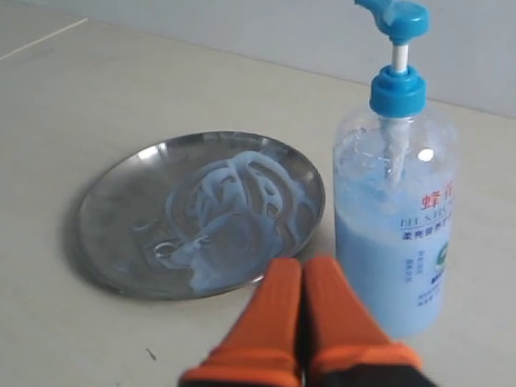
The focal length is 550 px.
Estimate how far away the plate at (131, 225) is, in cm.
56.5
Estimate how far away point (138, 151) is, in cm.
66.6
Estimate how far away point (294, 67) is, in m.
0.864
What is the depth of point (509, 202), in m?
0.576
